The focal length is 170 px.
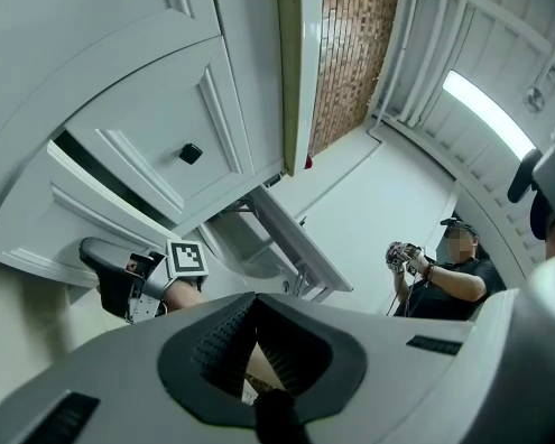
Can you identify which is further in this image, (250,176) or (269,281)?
(269,281)

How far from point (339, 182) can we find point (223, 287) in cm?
113.4

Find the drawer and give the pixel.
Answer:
(39, 232)

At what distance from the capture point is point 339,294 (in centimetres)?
103.3

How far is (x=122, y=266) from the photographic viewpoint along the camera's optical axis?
0.18 m

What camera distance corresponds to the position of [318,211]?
1230 mm

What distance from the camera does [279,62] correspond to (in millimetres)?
203

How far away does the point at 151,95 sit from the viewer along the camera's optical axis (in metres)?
0.14

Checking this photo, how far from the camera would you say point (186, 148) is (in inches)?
8.51

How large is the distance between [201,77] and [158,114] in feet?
0.24

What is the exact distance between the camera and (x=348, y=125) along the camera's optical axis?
1370 mm

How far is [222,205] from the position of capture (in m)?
0.39

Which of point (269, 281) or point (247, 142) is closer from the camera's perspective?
point (247, 142)

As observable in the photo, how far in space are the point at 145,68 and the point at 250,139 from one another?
20.7 centimetres

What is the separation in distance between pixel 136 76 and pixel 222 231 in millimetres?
1101

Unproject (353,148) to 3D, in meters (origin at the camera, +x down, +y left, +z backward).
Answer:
(-0.659, -0.708, -1.413)

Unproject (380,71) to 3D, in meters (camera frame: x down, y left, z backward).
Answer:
(-1.282, -0.938, -1.047)

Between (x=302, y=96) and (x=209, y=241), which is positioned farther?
(x=209, y=241)
